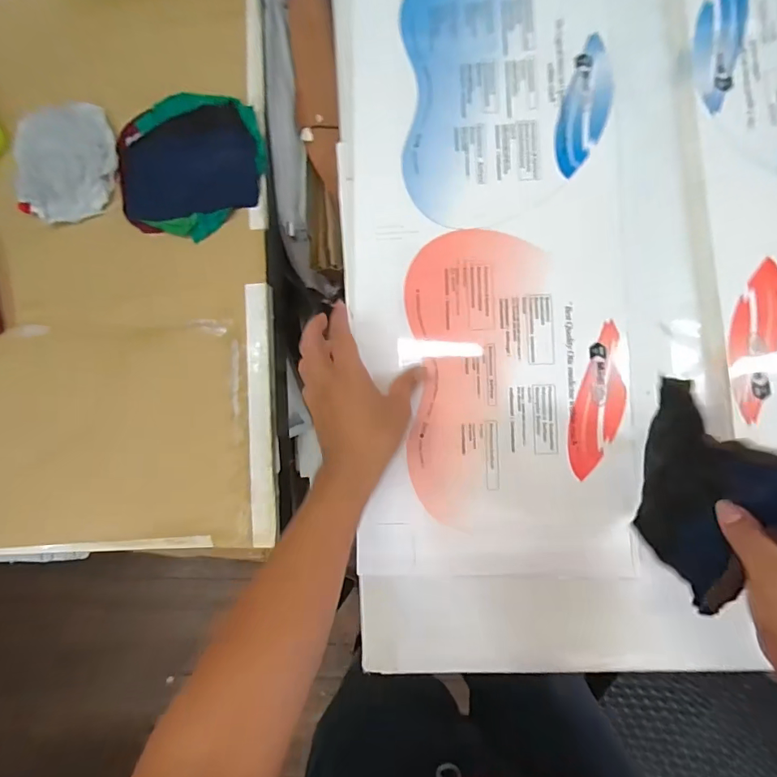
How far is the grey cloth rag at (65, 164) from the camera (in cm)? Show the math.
Endpoints: (66, 103), (66, 224)
Physical span ≈ 15.1 cm
Span in pixels = 224 − 103 = 121 px
Focal length ≈ 460 px
Distance = focal length × physical span / span in pixels = 460 × 15.1 / 121 = 57.4 cm
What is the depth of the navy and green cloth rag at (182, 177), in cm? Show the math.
Endpoints: (117, 168), (266, 168)
Physical span ≈ 18.3 cm
Span in pixels = 266 − 117 = 149 px
Distance = focal length × physical span / span in pixels = 460 × 18.3 / 149 = 56.5 cm
